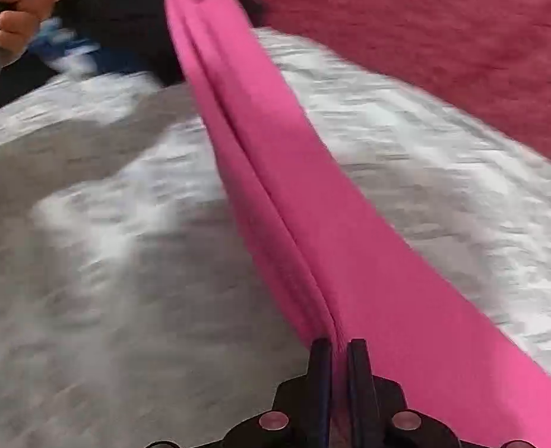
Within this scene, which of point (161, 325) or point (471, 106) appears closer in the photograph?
point (161, 325)

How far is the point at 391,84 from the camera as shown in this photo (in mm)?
393

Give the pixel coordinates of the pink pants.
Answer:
[314,207]

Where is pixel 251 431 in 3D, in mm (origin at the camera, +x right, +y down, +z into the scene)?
(-7, 46, 73)

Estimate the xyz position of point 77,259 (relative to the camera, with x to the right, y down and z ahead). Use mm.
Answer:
(-131, 21, 214)

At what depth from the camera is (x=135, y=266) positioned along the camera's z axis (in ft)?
0.712

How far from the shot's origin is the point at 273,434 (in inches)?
2.83

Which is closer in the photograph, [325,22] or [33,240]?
[33,240]

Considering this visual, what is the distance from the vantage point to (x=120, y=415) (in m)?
0.149

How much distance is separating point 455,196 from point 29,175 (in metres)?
0.373

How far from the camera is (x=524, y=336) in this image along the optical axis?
0.673 ft

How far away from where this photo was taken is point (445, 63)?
0.369 m

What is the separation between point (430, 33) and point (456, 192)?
0.682ft

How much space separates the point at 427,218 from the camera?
277 mm

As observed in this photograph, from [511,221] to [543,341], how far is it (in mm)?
120

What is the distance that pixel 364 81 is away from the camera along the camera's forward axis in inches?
15.50

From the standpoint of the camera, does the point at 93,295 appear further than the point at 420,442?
Yes

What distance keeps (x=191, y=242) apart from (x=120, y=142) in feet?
0.457
